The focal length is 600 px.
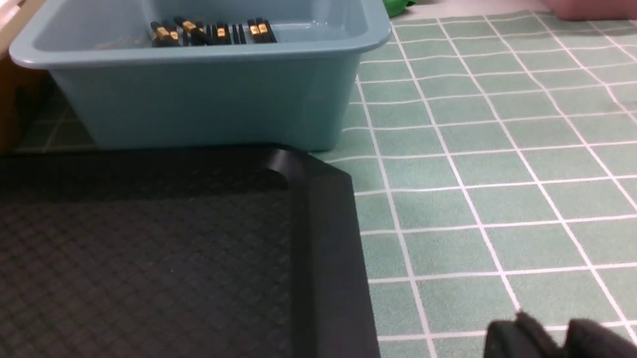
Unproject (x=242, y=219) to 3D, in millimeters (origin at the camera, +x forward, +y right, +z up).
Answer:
(357, -45, -25)

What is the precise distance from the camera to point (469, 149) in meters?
0.418

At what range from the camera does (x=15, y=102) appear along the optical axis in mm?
412

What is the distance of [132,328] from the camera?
0.289 metres

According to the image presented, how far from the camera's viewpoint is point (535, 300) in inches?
11.87

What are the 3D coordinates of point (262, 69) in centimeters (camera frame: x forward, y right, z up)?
(35.9, -3.3, 6.5)

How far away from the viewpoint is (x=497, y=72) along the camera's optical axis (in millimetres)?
513

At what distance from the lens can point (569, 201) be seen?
1.202 ft

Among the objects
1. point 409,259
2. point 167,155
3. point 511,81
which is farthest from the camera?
point 511,81

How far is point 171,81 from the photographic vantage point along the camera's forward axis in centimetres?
36.2

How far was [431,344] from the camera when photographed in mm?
279

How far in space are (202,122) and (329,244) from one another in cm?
14.7

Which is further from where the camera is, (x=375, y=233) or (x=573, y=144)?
(x=573, y=144)

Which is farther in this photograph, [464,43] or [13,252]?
[464,43]

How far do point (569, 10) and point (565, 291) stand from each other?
385 millimetres

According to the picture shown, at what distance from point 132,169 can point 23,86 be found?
10.5cm

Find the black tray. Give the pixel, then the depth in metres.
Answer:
(87,289), 0.312 metres

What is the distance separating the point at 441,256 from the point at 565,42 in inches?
12.89
